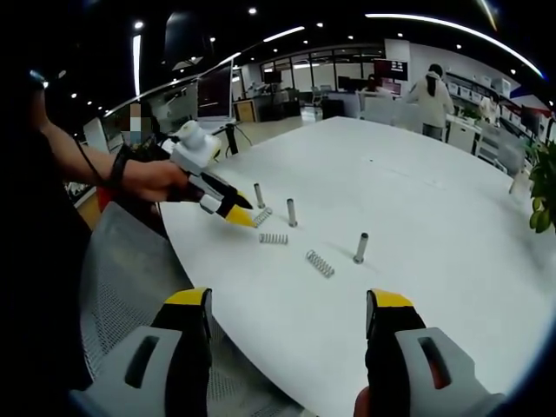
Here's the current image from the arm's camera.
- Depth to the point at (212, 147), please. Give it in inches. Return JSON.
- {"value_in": 10.2}
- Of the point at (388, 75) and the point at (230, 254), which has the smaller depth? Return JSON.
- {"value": "point at (230, 254)"}
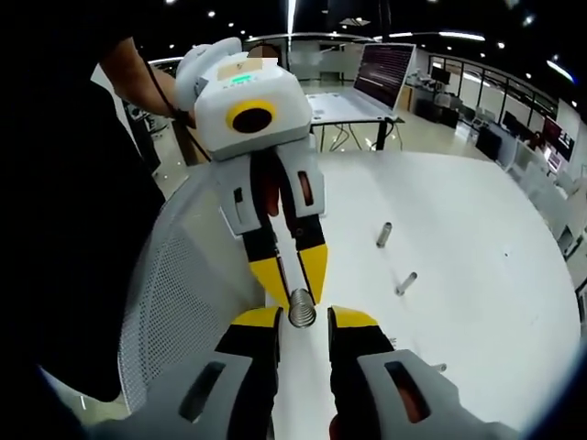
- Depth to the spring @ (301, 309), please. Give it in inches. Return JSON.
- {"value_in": 4.9}
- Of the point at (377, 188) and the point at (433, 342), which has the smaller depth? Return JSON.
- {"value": "point at (433, 342)"}
